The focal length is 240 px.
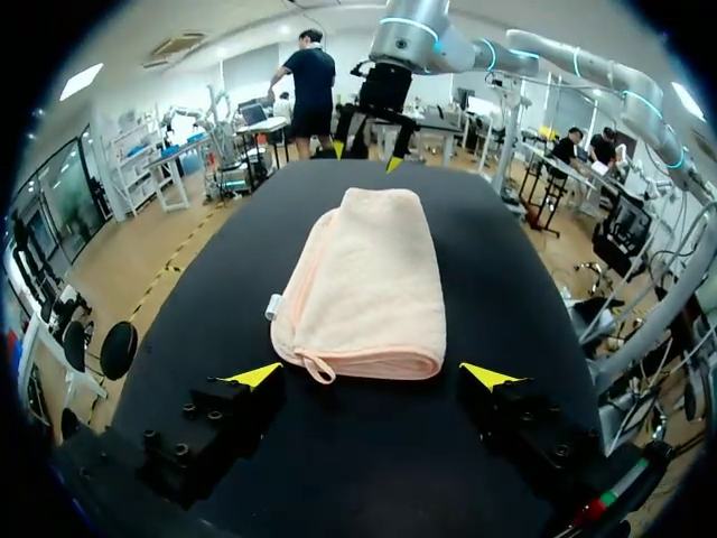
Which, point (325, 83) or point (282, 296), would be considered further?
point (325, 83)

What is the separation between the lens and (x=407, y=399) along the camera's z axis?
0.214m

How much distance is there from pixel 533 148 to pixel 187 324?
2.746 m

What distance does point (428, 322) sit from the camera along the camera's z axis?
0.241 meters

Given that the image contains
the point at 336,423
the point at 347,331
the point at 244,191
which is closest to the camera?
the point at 336,423

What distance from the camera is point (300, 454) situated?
0.553ft

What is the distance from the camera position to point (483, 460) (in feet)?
0.519

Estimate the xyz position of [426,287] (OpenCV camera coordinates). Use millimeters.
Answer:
(70, 12, 278)

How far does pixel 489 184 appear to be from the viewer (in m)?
0.628

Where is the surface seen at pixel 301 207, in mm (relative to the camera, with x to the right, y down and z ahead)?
(-140, -148, 476)

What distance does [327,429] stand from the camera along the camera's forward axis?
190 millimetres

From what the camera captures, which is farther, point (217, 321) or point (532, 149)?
point (532, 149)

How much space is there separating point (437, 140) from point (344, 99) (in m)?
1.613

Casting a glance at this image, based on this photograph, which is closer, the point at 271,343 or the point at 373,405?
the point at 373,405

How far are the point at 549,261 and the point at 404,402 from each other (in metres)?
2.023

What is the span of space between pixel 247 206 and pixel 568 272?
2224 millimetres

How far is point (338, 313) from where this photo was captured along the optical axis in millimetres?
251

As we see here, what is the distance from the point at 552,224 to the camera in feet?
6.569

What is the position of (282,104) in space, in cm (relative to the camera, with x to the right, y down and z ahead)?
(-140.8, -287.2, 298.9)

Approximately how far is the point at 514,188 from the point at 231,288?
3094 millimetres

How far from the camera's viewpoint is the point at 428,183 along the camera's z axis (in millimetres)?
587

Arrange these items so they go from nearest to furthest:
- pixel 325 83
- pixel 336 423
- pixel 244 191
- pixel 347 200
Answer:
1. pixel 336 423
2. pixel 347 200
3. pixel 325 83
4. pixel 244 191
